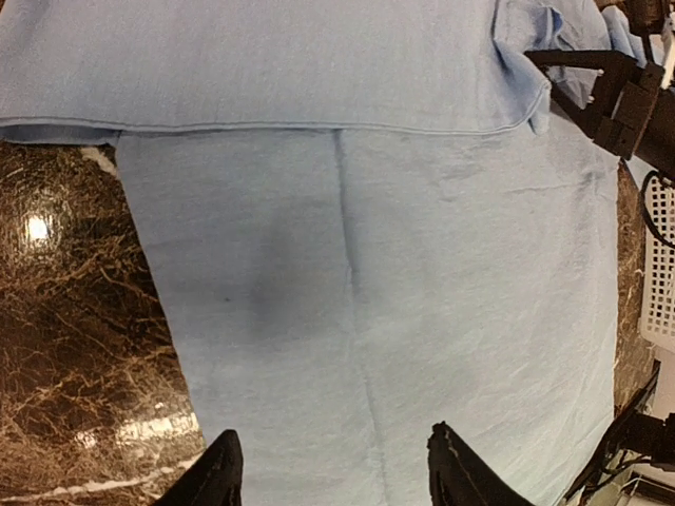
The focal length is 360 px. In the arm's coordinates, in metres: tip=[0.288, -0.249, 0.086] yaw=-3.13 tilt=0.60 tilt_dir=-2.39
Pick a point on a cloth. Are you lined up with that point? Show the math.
Cloth: pixel (378, 231)
Where the gripper would land if it went straight down: (268, 374)
Gap right in the image ≈ 0.056 m
Gap up in the image ≈ 0.062 m
Image right, in the arm's axes = (cos(yaw), sin(yaw)) = (cos(-3.13), sin(-3.13)) = (-1.000, -0.012)
Image up, in the arm's axes = (-sin(yaw), cos(yaw)) = (0.012, -1.000)
Move = gap right * image right + gap up * image up = 0.056 * (-1.000, -0.012) + 0.062 * (0.012, -1.000) = (-0.055, -0.063) m
Target = tip + move = (0.288, -0.249) + (-0.055, -0.063) = (0.233, -0.312) m
Length of the move = sqrt((-0.055)^2 + (-0.063)^2) = 0.084 m
Lined up (within 0.02 m)? 0.084 >= 0.02, so no
